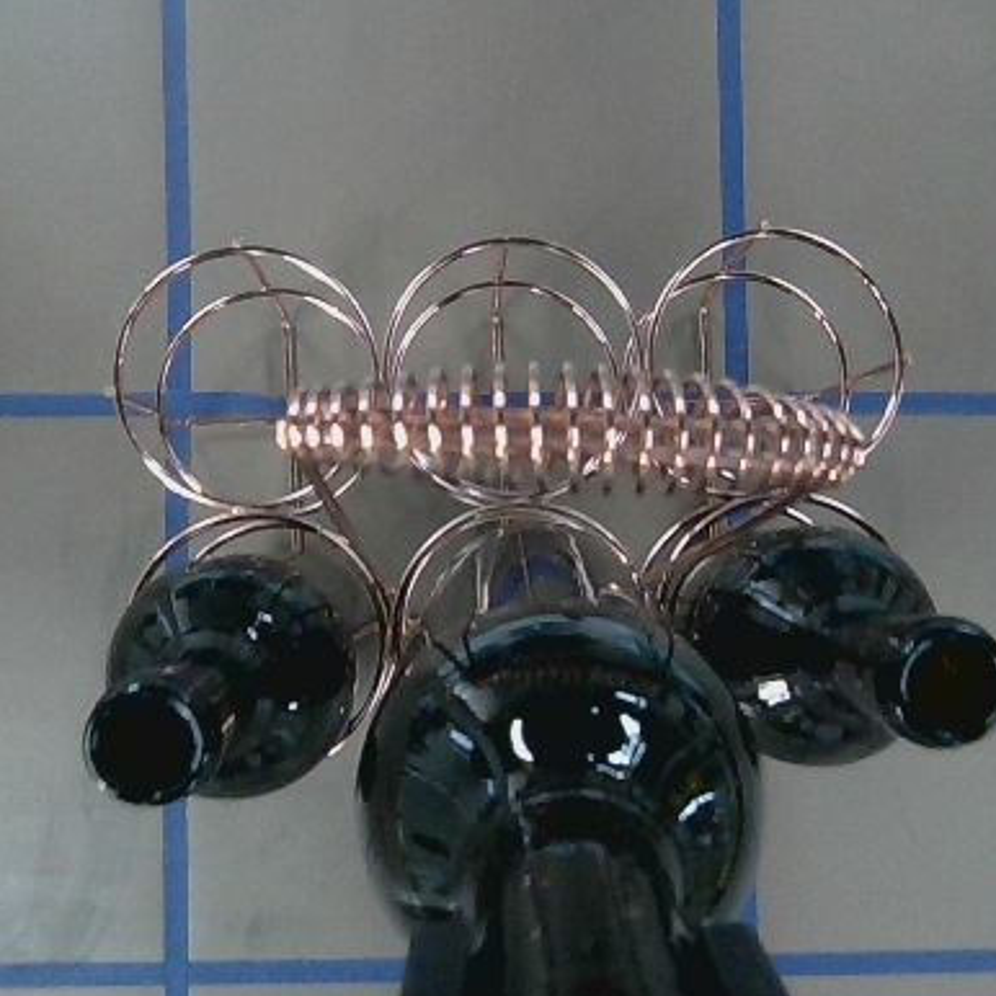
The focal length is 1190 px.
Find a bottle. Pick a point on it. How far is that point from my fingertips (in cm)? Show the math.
Where the fingertips would meet: pixel (583, 995), depth ≈ 16.0 cm
Bottle: pixel (233, 659), depth ≈ 29.7 cm
Ahead = object depth - fingertip depth = 29.7 - 16.0 = 13.7 cm
Right of the fingertips ≈ -7.8 cm
Down from the fingertips ≈ -3.2 cm
Straight-line distance = √(ahead² + right² + down²) = √(13.7² + (-7.8)² + (-3.2)²) = 16.1 cm
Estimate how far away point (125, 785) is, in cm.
24.7
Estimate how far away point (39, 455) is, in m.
0.498
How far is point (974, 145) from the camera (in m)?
0.514
